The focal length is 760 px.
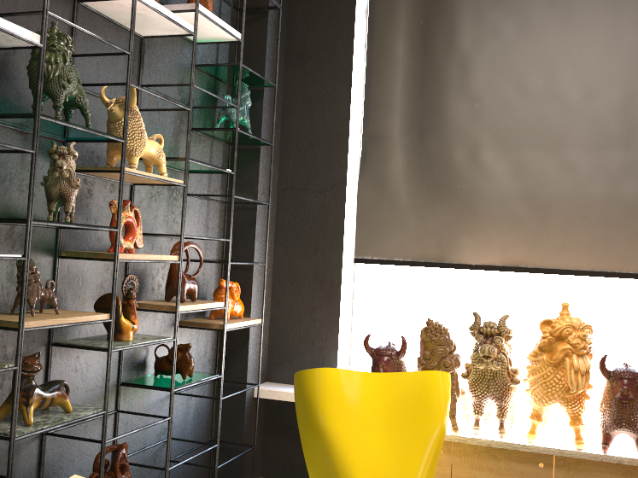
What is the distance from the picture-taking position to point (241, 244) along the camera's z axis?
4.32 m

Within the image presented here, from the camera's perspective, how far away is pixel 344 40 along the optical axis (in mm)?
4487

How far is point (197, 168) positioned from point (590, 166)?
207cm

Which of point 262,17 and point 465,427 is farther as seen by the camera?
point 262,17

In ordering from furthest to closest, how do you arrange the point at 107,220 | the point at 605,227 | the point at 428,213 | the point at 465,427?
the point at 428,213, the point at 605,227, the point at 465,427, the point at 107,220

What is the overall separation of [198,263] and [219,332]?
1.62 ft

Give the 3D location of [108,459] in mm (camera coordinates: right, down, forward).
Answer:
(-855, 893, 3083)

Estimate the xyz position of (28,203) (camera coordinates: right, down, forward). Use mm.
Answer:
(-907, -111, 2344)

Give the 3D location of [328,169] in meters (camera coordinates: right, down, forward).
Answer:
(0.06, -0.42, 4.49)

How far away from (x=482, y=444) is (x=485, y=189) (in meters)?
1.39

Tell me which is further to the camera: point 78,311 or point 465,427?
point 465,427

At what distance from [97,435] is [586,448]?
2.16 meters

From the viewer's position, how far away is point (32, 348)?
2805 millimetres

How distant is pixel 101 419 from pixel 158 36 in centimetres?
170

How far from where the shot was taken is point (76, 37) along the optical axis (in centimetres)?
293

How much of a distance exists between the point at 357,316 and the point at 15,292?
94.7 inches

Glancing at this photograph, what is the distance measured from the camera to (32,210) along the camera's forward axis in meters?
2.36

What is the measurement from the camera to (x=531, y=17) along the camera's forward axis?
13.6 feet

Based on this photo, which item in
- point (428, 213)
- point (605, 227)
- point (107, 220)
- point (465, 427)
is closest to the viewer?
point (107, 220)

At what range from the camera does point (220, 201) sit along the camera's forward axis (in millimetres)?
4244

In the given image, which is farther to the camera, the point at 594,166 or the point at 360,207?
the point at 360,207

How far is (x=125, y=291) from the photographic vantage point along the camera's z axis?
310 centimetres

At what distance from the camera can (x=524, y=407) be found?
421cm
